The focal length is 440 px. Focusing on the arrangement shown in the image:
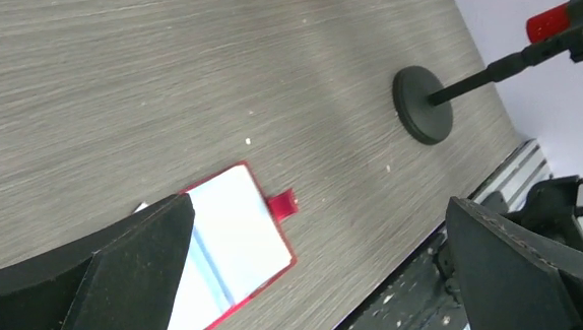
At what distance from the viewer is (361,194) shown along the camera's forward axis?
473mm

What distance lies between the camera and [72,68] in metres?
0.332

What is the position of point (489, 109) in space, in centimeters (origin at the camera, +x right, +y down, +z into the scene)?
(32.7, -9.2, 69.7)

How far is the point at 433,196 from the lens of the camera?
548 millimetres

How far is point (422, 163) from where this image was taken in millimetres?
549

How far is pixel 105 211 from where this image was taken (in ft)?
1.052

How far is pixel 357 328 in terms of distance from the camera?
1.392ft

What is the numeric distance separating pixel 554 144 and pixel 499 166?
0.157 metres

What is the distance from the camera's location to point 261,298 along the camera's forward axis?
1.227ft

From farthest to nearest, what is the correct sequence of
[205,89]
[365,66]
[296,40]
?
[365,66] > [296,40] > [205,89]

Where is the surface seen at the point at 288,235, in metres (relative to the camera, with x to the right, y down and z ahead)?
(-0.001, 0.064, 0.406)

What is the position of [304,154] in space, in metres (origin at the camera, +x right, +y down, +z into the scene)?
(0.014, -0.010, 0.441)

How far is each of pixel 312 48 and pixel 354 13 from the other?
0.343 ft

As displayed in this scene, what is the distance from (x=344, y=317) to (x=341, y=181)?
0.135m

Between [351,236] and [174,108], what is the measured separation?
215mm

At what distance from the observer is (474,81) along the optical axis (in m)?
0.505

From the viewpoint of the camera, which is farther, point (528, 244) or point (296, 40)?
point (296, 40)

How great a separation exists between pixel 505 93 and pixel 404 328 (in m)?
0.497

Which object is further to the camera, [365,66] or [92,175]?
[365,66]

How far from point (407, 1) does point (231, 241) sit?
46.3cm

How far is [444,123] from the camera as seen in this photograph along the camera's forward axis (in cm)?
57.4

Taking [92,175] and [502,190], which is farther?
[502,190]

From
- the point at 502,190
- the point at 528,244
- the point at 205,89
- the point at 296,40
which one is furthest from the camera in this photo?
the point at 502,190
